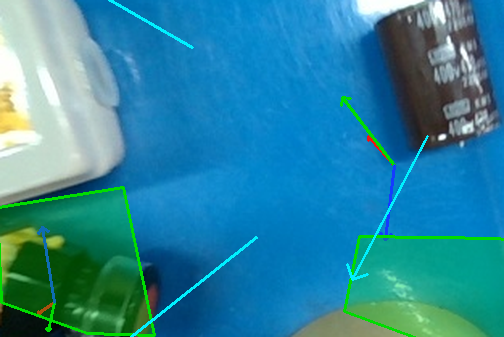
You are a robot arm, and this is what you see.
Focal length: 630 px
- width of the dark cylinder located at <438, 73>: 2.7 cm.
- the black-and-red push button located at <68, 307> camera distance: 19.4 cm.
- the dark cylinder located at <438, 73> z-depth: 18.3 cm.
